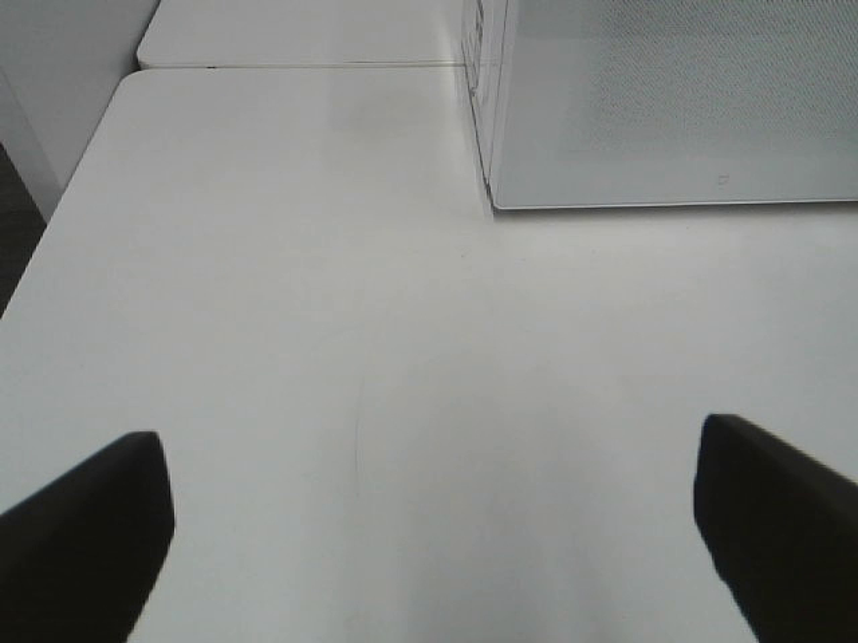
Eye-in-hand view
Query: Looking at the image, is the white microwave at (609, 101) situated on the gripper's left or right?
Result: I'd say right.
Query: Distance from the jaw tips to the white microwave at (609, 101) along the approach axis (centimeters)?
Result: Roughly 36.3 cm ahead of the tips.
